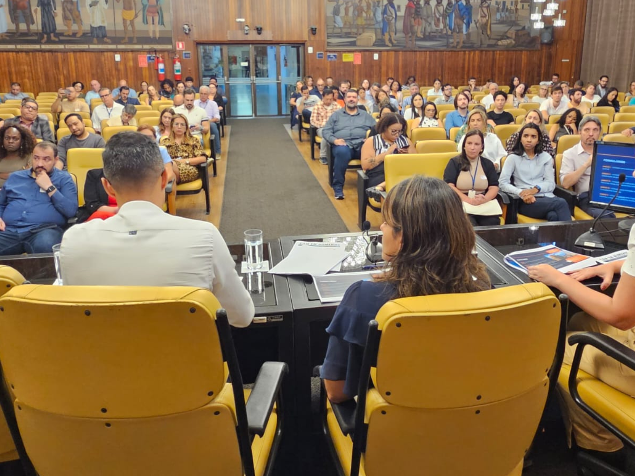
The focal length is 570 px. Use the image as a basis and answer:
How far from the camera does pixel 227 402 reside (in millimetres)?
1362

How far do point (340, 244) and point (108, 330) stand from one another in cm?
146

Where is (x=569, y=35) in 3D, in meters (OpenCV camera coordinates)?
(6.75, -5.44, 14.89)

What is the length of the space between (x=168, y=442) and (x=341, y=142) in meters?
5.47

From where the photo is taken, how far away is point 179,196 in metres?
6.46

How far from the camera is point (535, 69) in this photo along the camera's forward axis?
49.7 ft

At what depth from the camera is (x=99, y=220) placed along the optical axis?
1727mm

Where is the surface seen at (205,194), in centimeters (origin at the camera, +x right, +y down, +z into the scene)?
(-115, -45, 596)

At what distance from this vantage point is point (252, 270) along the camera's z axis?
87.7 inches

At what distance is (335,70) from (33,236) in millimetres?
11585

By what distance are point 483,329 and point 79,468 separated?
98cm

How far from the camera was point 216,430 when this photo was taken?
131 centimetres

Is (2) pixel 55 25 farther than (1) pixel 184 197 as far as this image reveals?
Yes

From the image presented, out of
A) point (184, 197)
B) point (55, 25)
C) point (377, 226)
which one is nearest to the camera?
point (377, 226)

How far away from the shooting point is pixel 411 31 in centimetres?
1446

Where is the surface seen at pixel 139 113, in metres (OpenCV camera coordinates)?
(-2.54, -1.78, 8.32)

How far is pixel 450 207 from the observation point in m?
1.45

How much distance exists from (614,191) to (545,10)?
1312 cm

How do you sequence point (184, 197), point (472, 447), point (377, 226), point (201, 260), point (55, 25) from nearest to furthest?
point (472, 447) < point (201, 260) < point (377, 226) < point (184, 197) < point (55, 25)

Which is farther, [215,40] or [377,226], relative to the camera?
[215,40]

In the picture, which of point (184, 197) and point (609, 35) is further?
point (609, 35)

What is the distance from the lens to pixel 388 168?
4.20 meters

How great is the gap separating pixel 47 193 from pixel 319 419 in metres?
2.52
